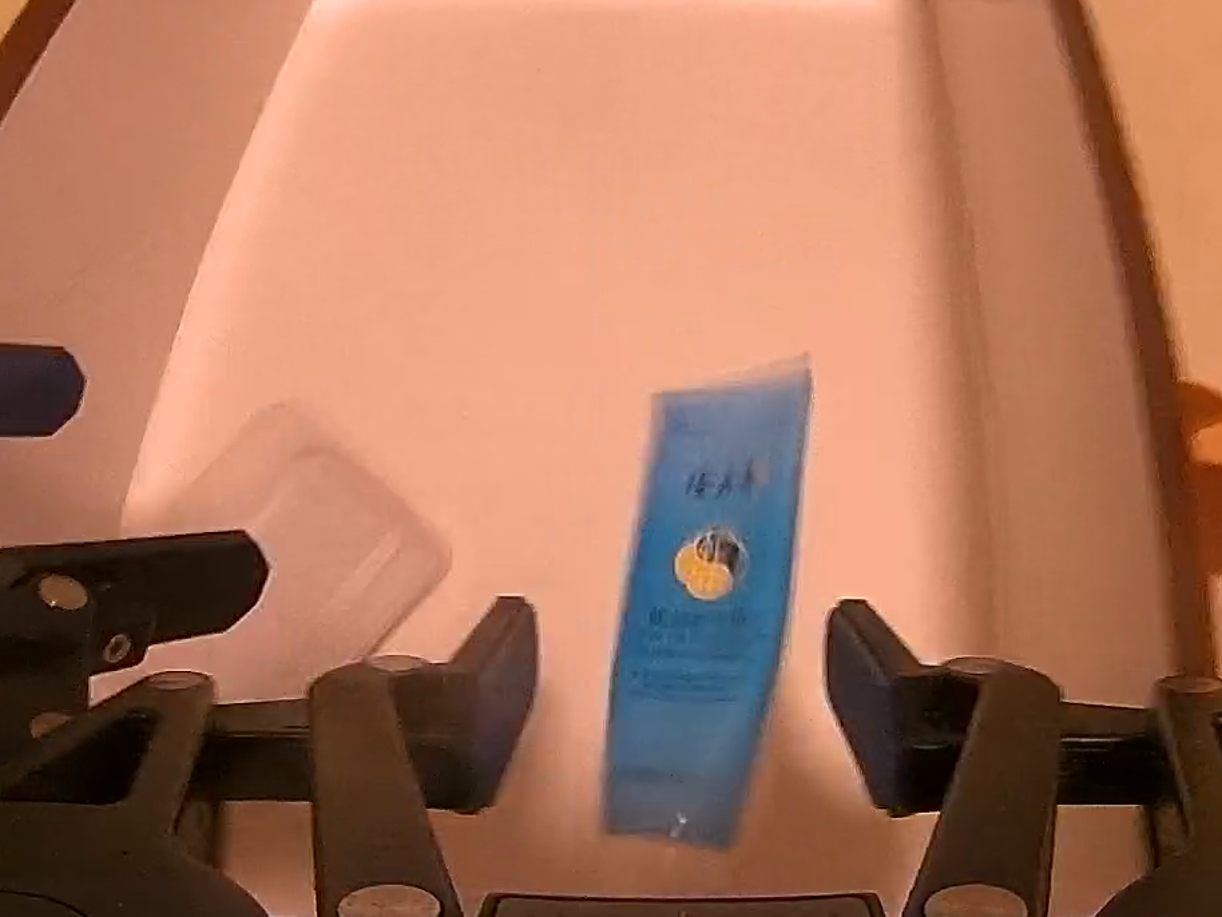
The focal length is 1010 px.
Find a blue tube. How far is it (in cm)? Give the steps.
Location: (709, 588)
Endpoints: (627, 585), (788, 612)
Size in the image = √((788 - 627)² + (612 - 585)²) = 163 px
Physical size ≈ 3.8 cm
Depth = focal length × physical size / size in the image = 1010 × 3.8 / 163 = 23.5 cm
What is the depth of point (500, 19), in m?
0.348
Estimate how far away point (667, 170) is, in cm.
31.1
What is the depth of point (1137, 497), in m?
0.146
